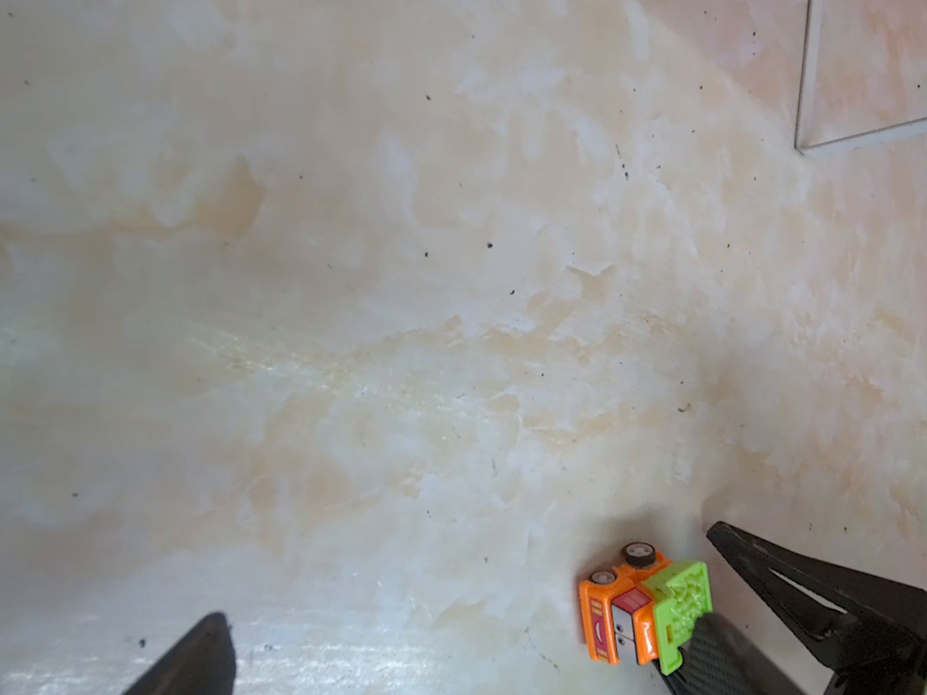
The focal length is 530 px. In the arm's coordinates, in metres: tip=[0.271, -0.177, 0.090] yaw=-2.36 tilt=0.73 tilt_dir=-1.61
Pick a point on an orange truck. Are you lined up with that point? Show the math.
Orange truck: pixel (643, 599)
Spot straight below the gripper: (324, 514)
Offset right in the image ≈ 0.117 m
Offset up in the image ≈ -0.046 m
Image right, in the arm's axes = (cos(yaw), sin(yaw)) = (cos(-2.36), sin(-2.36)) = (-0.710, -0.704)
Image up, in the arm's axes = (-sin(yaw), cos(yaw)) = (0.704, -0.710)
Move = offset right × image right + offset up × image up = 0.117 × (-0.710, -0.704) + (-0.046) × (0.704, -0.710) = (-0.115, -0.050) m
Goal = tip + move = (0.271, -0.177) + (-0.115, -0.050) = (0.156, -0.227) m
Distance to move = √((-0.115)² + (-0.050)²) = 0.125 m
Lined up (within 0.02 m)? 0.125 ≥ 0.02, so no
